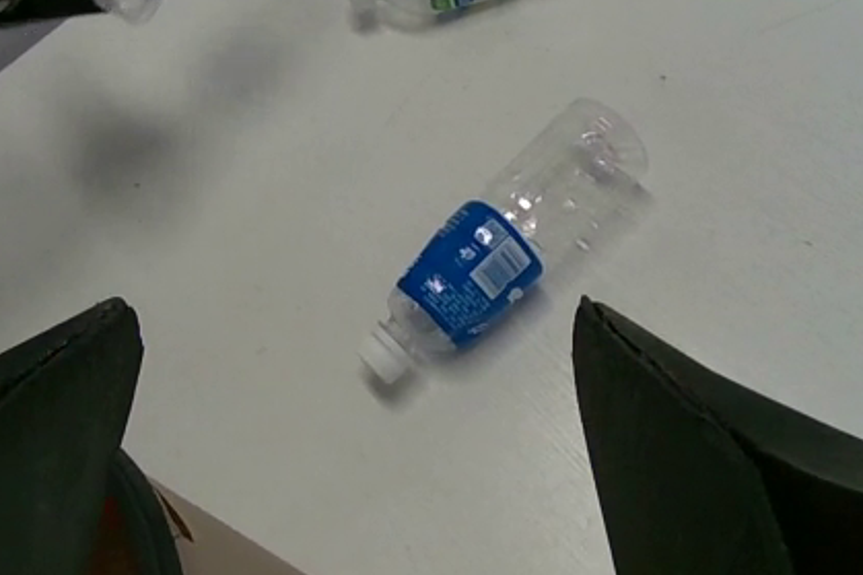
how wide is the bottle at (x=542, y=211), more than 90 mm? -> no
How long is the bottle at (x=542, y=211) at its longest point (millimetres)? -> 222 mm
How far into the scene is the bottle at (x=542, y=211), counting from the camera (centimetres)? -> 53 cm
